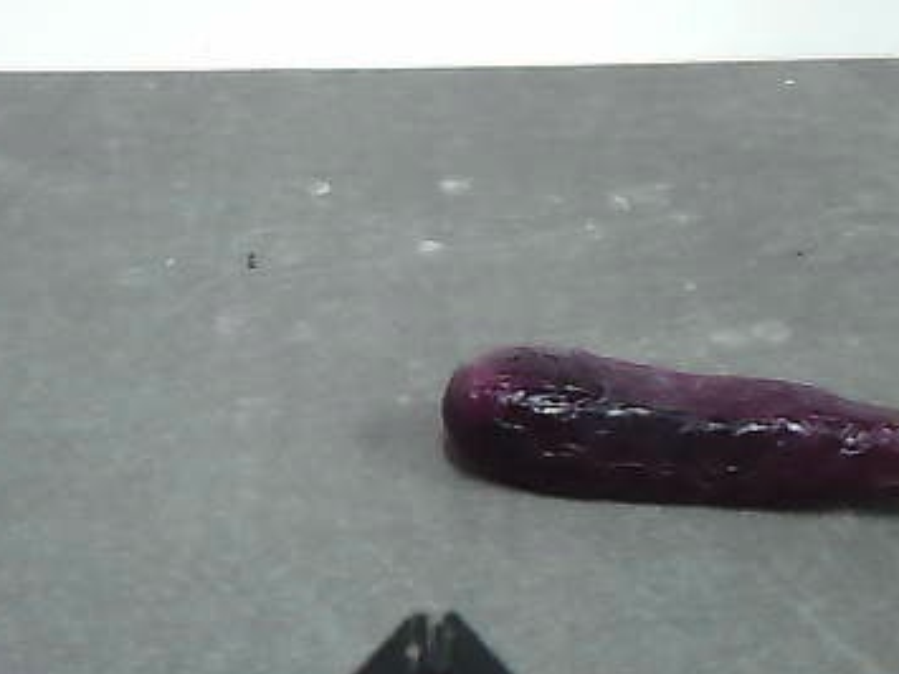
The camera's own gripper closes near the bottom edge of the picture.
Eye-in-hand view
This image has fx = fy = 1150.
Is the eggplant at (692, 432) to your left, gripper-wise?
Nope.
How deep is the eggplant at (692, 432) relative to the fingertips, in the gripper's pointing direction? Report lengths in centimetres. A rough figure will do.
20 cm.
